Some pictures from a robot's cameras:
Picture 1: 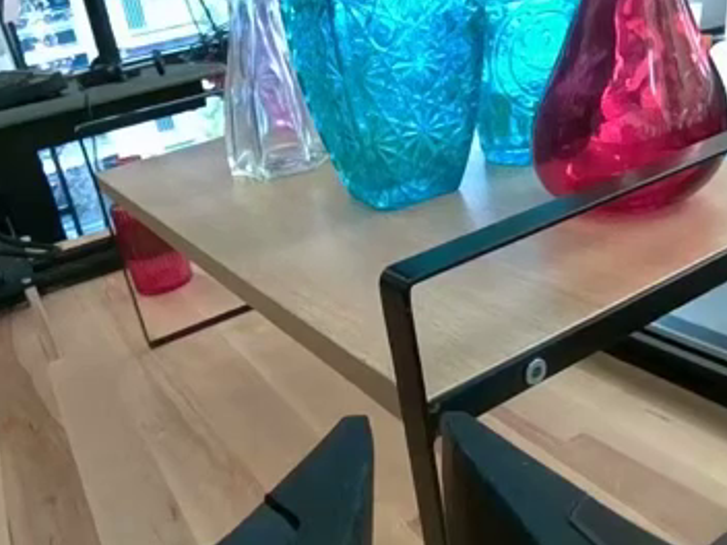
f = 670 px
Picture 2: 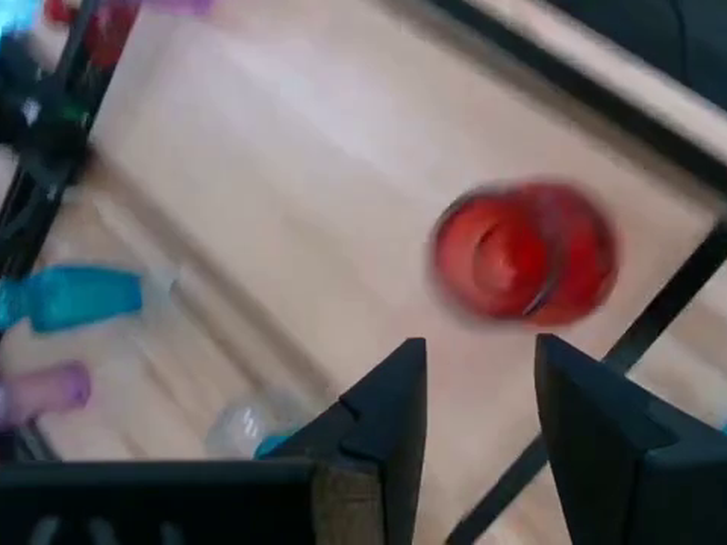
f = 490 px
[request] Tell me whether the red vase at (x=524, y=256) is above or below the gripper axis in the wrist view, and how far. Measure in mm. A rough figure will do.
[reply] 5 up
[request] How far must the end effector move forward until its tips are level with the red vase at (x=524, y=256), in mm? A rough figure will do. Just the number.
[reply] 56
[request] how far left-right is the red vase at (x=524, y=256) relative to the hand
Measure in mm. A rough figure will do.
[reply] 18 to the right
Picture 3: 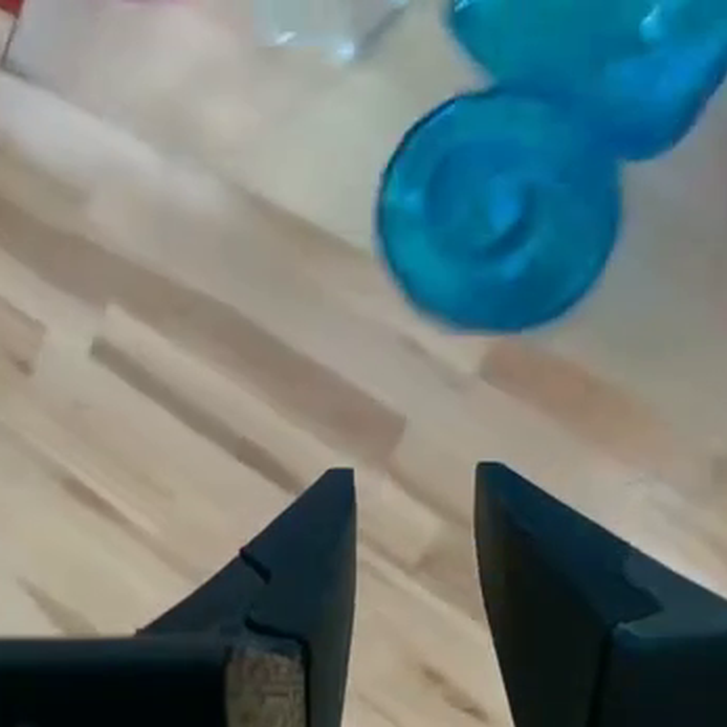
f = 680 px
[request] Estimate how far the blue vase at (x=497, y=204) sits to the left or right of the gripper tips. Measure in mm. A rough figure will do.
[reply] 22 to the right
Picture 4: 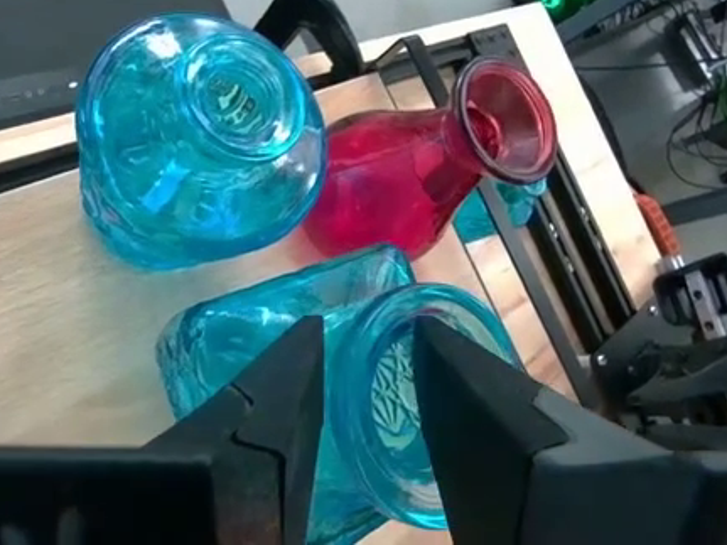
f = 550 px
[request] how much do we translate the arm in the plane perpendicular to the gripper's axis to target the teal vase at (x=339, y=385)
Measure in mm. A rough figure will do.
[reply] 7 to the left, 7 down
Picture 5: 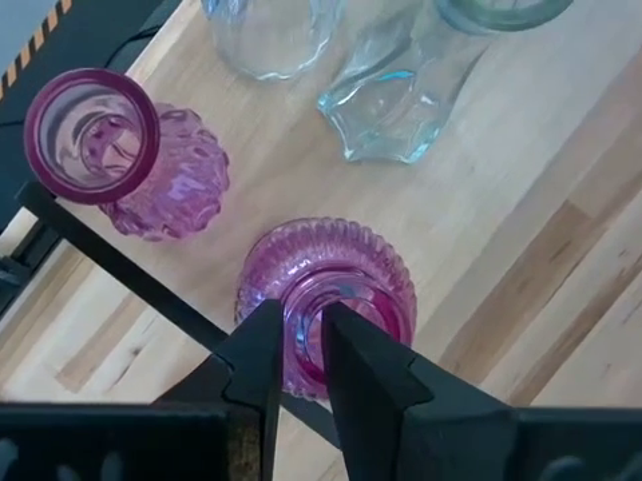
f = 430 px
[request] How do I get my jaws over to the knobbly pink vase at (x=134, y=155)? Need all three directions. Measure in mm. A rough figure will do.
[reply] 47 to the left, 37 up, 25 forward
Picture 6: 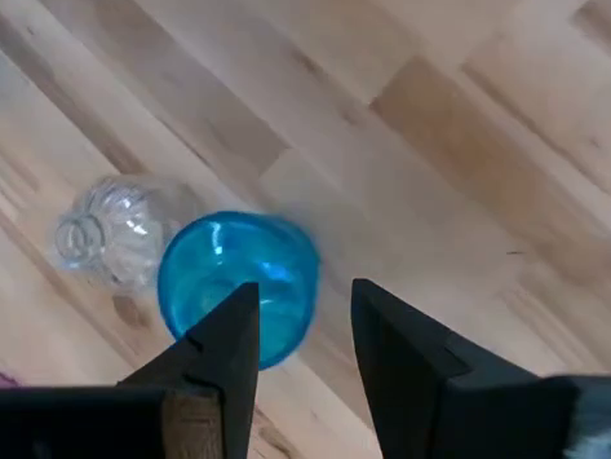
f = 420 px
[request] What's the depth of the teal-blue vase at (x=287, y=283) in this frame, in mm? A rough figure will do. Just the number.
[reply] 171
